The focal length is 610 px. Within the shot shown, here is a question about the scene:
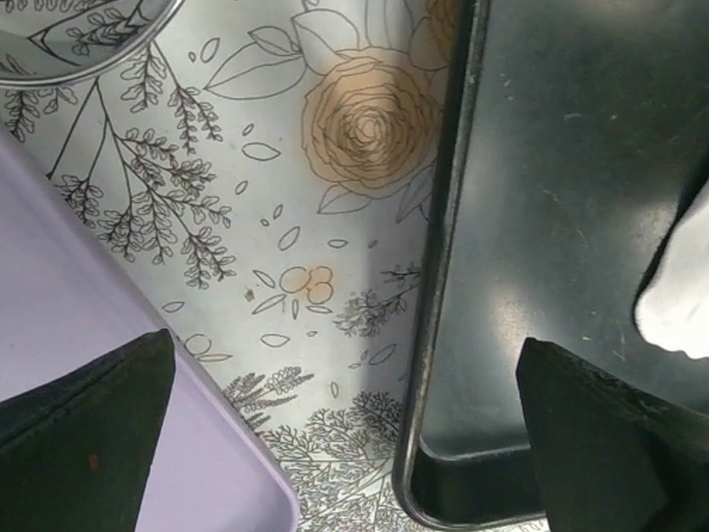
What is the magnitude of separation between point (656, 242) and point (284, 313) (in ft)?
0.441

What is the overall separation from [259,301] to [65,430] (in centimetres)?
9.5

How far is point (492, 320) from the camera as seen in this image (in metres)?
0.215

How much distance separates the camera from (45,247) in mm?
159

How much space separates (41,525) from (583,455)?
0.290 ft

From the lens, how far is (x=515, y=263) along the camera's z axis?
0.205 metres

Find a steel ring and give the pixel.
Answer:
[11,20]

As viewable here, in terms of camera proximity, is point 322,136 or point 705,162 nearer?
point 322,136

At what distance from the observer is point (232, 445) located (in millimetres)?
208

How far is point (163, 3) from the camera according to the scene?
0.460 ft

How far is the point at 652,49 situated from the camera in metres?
0.177

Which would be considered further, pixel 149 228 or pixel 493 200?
pixel 493 200

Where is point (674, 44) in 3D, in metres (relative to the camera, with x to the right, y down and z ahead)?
(0.095, -0.066, 0.179)

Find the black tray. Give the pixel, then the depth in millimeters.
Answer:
[572,146], 187 millimeters

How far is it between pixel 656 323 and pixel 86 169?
0.208 metres

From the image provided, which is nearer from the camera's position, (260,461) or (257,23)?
(257,23)

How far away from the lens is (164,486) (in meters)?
0.210

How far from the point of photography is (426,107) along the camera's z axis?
169 millimetres

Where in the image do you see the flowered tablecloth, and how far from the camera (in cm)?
(319,188), 17.3 cm

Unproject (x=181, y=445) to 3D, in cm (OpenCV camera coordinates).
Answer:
(-5.9, 6.1, 20.4)
